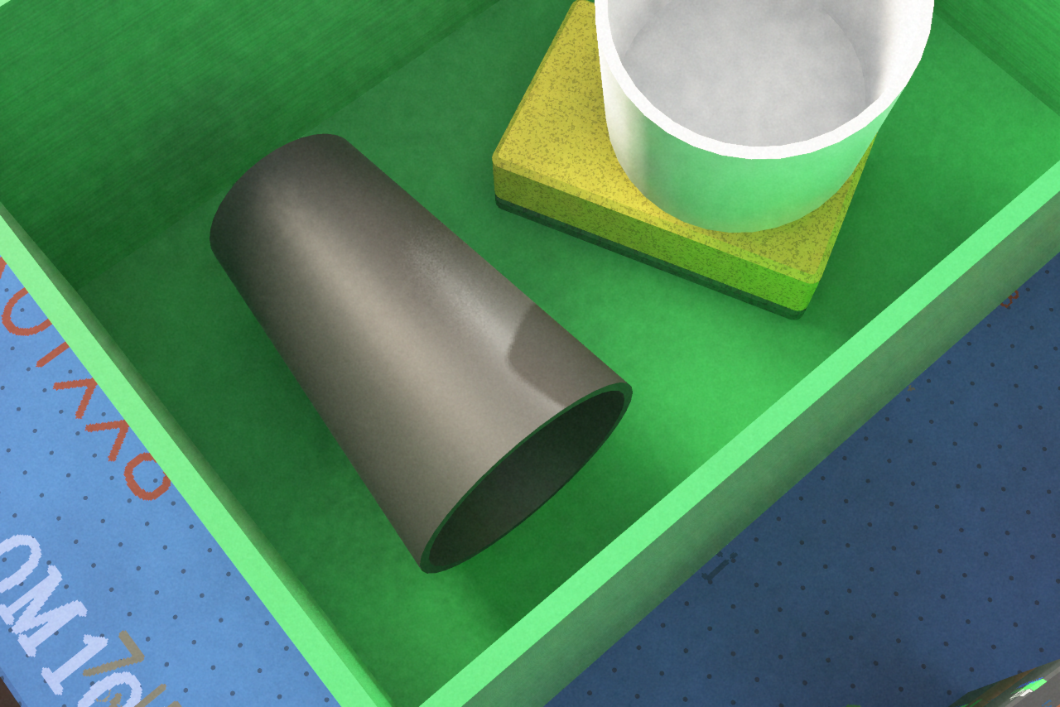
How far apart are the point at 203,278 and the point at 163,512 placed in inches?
3.03

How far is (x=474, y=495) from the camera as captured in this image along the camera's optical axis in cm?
34.9

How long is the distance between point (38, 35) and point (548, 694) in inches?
8.41

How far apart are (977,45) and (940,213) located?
0.069 m

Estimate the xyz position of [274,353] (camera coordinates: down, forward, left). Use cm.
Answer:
(0.0, 37.3, 8.0)

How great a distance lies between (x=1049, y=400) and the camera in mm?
367

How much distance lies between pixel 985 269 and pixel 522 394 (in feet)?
0.367

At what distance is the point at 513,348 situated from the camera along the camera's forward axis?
29.8 centimetres

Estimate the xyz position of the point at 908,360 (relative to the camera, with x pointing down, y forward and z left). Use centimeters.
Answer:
(0.2, 31.0, -9.9)

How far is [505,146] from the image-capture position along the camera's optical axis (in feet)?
1.205

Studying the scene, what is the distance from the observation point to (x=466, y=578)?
345 mm

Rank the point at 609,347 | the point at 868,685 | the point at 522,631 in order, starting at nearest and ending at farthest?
1. the point at 522,631
2. the point at 868,685
3. the point at 609,347

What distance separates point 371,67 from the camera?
40.2cm

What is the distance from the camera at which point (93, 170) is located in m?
0.346

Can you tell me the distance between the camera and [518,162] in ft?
1.197

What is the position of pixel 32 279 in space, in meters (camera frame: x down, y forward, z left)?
(-0.016, 0.254, 0.106)

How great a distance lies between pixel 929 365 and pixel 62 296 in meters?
0.253

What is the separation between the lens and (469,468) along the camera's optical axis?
28.5 cm

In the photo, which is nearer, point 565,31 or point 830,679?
point 830,679

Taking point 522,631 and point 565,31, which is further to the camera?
point 565,31

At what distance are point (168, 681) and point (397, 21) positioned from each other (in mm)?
218

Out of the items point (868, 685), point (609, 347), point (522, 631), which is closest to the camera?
point (522, 631)
